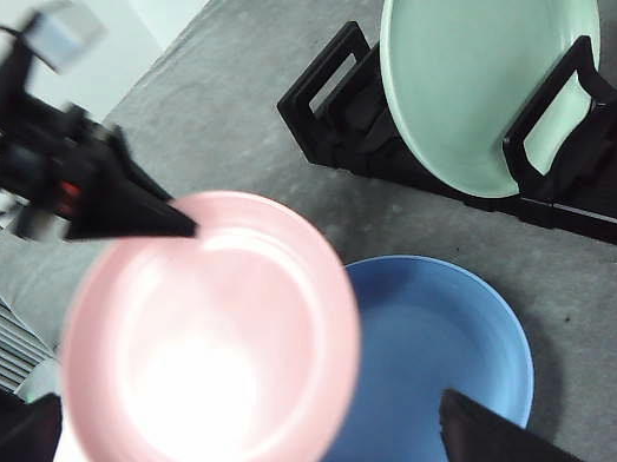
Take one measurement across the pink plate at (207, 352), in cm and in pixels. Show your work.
Physical span ≈ 18.1 cm
Opposite edges: (83, 448), (343, 271)
Span in pixels = √((343 - 83)² + (448 - 271)²) = 315 px
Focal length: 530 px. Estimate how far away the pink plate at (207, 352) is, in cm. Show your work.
Distance = focal length × physical span / span in pixels = 530 × 18.1 / 315 = 30.5 cm
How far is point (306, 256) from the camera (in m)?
0.315
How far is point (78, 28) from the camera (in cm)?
29.2
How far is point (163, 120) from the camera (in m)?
0.789
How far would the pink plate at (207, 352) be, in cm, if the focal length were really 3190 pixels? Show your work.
Distance = focal length × physical span / span in pixels = 3190 × 18.1 / 315 = 183.3 cm
